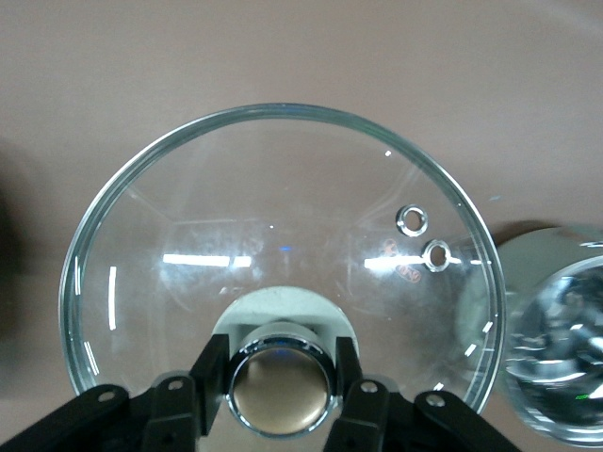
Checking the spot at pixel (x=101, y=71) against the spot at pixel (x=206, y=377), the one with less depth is the spot at pixel (x=206, y=377).
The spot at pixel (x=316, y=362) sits 5.3 inches from the camera.
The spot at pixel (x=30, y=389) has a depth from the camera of 22.2 inches.
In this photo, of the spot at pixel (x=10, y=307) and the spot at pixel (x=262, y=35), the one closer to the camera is the spot at pixel (x=262, y=35).
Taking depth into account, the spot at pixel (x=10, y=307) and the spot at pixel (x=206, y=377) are 22.9 inches apart.
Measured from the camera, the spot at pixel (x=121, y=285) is 10.4 inches away.
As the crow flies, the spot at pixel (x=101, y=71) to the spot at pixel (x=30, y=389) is 19.4 inches.
